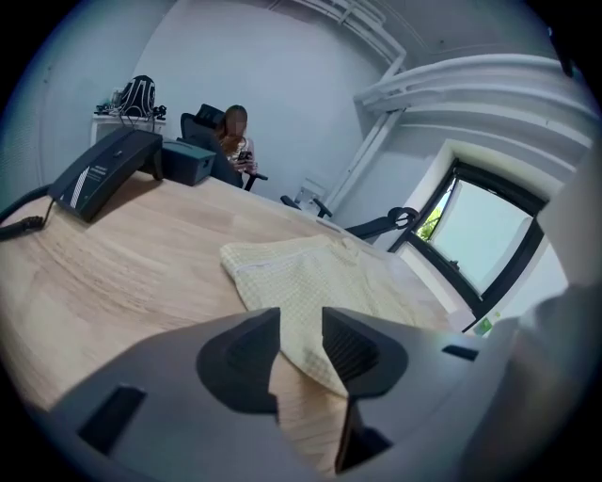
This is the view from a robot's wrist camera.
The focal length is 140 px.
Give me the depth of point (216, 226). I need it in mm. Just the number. 213
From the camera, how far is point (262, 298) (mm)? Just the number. 154
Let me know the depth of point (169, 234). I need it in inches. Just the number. 5.8
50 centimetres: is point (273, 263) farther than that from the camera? No
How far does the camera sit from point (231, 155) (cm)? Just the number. 94.6
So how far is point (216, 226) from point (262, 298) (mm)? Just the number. 143
